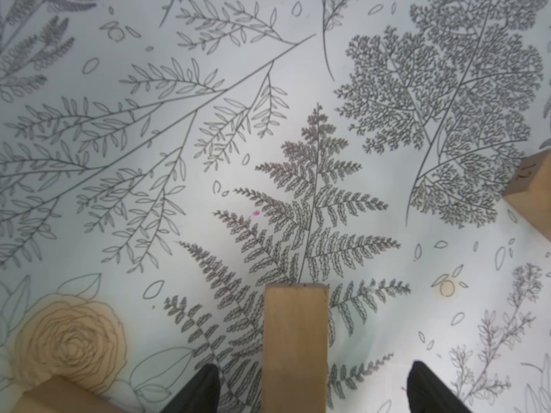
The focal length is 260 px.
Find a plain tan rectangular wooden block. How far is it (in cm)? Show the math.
Pixel: (304, 368)
Opposite edges: (263, 371), (327, 373)
Size in the image = √((327 - 263)² + (373 - 371)²) = 64 px
Actual size ≈ 2.5 cm
Distance = focal length × actual size / size in the image = 260 × 2.5 / 64 = 10.2 cm
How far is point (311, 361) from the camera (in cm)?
10.0
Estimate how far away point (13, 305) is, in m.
0.10
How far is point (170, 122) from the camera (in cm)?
10.9
